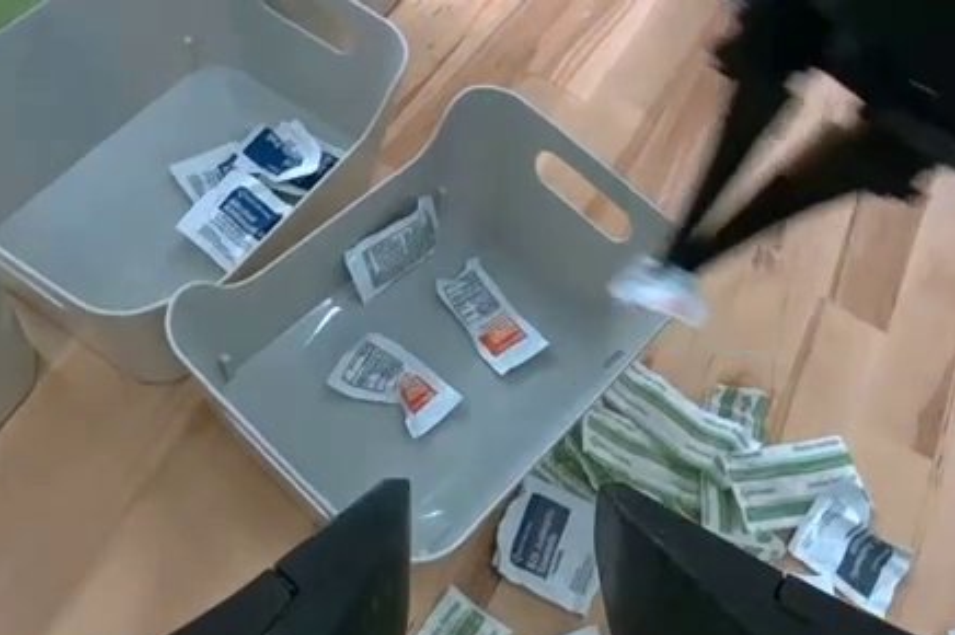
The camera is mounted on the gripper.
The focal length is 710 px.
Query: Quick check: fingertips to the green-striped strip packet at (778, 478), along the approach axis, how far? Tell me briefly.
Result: Looks like 8.8 inches.
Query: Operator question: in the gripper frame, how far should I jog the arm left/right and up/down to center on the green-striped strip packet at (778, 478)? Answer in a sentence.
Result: Move 6.2 inches to the right and 4.0 inches down.
